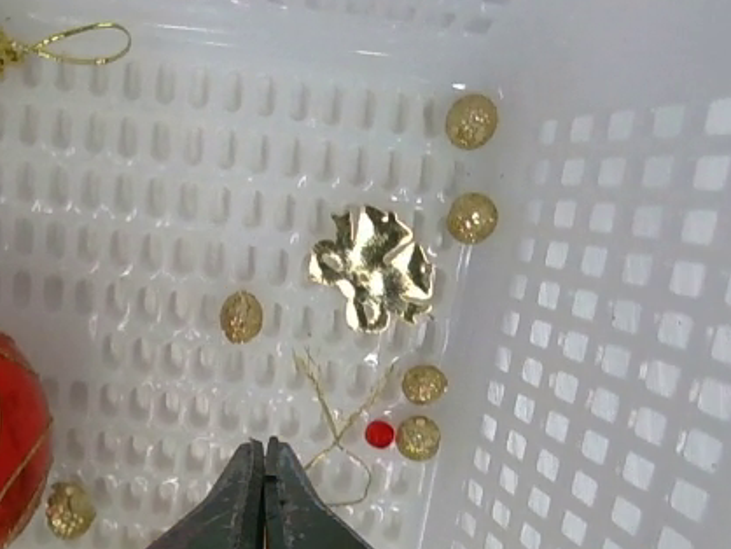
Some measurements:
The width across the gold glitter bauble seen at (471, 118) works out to 1.4 cm.
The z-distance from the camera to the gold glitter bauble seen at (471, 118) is 19.0 cm.
